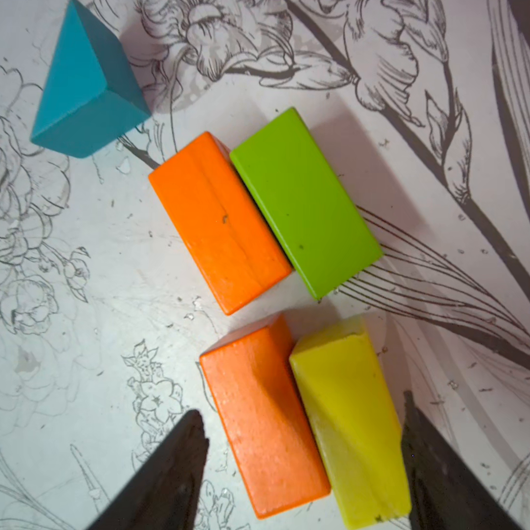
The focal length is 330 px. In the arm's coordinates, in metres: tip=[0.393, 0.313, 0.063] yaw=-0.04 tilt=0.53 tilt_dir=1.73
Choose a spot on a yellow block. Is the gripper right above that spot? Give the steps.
Yellow block: pixel (333, 360)
Going straight down, the gripper lands at: (311, 392)
Offset right in the image ≈ 0.009 m
Offset up in the image ≈ 0.011 m
Image right, in the arm's axes = (cos(yaw), sin(yaw)) = (cos(-0.04), sin(-0.04)) = (0.999, -0.040)
Image up, in the arm's axes = (-sin(yaw), cos(yaw)) = (0.040, 0.999)
Move = offset right × image right + offset up × image up = 0.009 × (0.999, -0.040) + 0.011 × (0.040, 0.999) = (0.009, 0.011) m
Goal = tip + move = (0.393, 0.313) + (0.009, 0.011) = (0.402, 0.324) m
Distance to move = √(0.009² + 0.011²) = 0.014 m
Lined up (within 0.02 m)? 0.014 < 0.02, so yes
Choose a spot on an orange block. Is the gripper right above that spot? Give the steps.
Orange block: pixel (242, 262)
Going straight down, the gripper lands at: (311, 392)
Offset right in the image ≈ -0.026 m
Offset up in the image ≈ 0.045 m
Image right, in the arm's axes = (cos(yaw), sin(yaw)) = (cos(-0.04), sin(-0.04)) = (0.999, -0.040)
Image up, in the arm's axes = (-sin(yaw), cos(yaw)) = (0.040, 0.999)
Move = offset right × image right + offset up × image up = -0.026 × (0.999, -0.040) + 0.045 × (0.040, 0.999) = (-0.024, 0.046) m
Goal = tip + move = (0.393, 0.313) + (-0.024, 0.046) = (0.369, 0.359) m
Distance to move = √((-0.024)² + 0.046²) = 0.052 m
Lined up (within 0.02 m)? 0.052 ≥ 0.02, so no
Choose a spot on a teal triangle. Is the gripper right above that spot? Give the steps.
Teal triangle: pixel (92, 103)
Going straight down, the gripper lands at: (311, 392)
Offset right in the image ≈ -0.089 m
Offset up in the image ≈ 0.104 m
Image right, in the arm's axes = (cos(yaw), sin(yaw)) = (cos(-0.04), sin(-0.04)) = (0.999, -0.040)
Image up, in the arm's axes = (-sin(yaw), cos(yaw)) = (0.040, 0.999)
Move = offset right × image right + offset up × image up = -0.089 × (0.999, -0.040) + 0.104 × (0.040, 0.999) = (-0.085, 0.107) m
Goal = tip + move = (0.393, 0.313) + (-0.085, 0.107) = (0.308, 0.420) m
Distance to move = √((-0.085)² + 0.107²) = 0.137 m
Lined up (within 0.02 m)? 0.137 ≥ 0.02, so no
